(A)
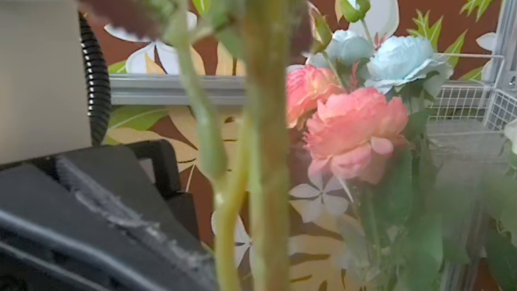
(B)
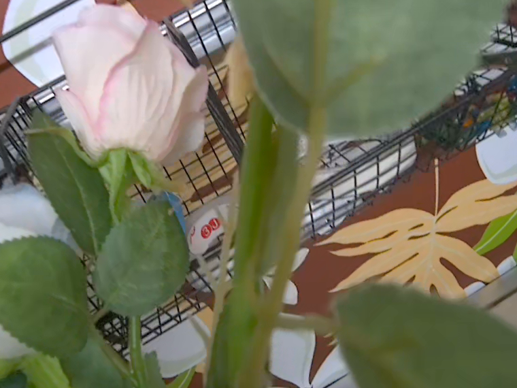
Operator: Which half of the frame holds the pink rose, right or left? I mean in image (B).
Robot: left
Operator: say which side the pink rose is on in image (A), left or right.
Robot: right
